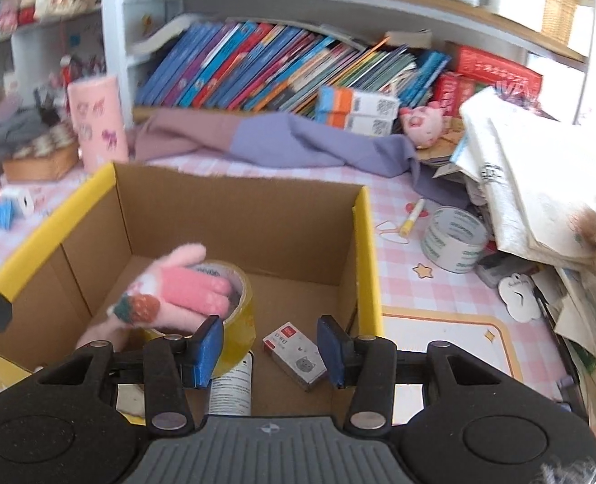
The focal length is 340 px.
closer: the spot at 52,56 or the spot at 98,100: the spot at 98,100
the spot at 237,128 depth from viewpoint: 53.2 centimeters
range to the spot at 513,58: 63.9 centimeters
